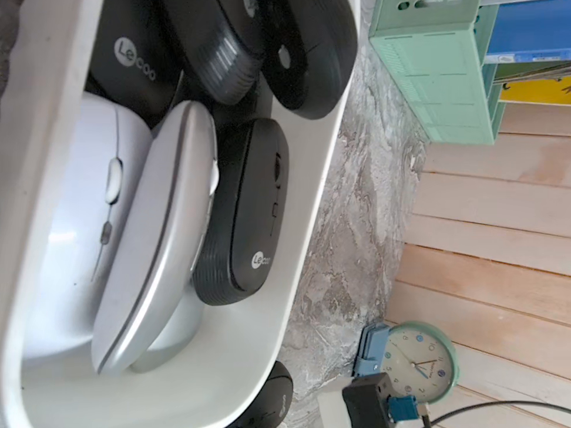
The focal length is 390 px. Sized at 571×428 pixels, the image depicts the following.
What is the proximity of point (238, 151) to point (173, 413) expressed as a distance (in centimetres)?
12.2

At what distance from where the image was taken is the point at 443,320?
2.251 feet

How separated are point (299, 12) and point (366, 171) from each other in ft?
1.016

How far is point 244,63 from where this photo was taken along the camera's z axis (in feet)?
0.560

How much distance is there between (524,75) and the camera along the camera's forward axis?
0.526 meters

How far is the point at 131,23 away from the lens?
0.155 meters

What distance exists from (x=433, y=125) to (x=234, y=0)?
1.626 feet

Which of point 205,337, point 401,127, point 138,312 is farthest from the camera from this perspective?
point 401,127

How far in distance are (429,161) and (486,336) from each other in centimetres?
28.7

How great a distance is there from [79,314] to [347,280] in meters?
0.380

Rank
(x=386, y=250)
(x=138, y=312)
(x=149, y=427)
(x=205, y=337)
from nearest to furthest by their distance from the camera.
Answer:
(x=138, y=312) < (x=149, y=427) < (x=205, y=337) < (x=386, y=250)

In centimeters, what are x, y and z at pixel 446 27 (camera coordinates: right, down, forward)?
(13.2, -14.3, 37.7)

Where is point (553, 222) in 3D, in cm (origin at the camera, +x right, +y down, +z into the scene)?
(39.1, 1.9, 63.8)

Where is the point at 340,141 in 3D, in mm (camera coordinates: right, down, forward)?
(49, -61, 399)

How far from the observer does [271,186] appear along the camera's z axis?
0.204m

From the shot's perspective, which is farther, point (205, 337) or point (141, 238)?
point (205, 337)

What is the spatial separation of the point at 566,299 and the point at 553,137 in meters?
0.224

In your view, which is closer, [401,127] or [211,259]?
[211,259]

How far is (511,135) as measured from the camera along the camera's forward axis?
0.678 meters

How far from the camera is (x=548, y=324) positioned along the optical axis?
0.622m

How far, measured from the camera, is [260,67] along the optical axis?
18.2 cm

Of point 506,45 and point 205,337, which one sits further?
point 506,45

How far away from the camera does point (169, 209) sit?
138 millimetres
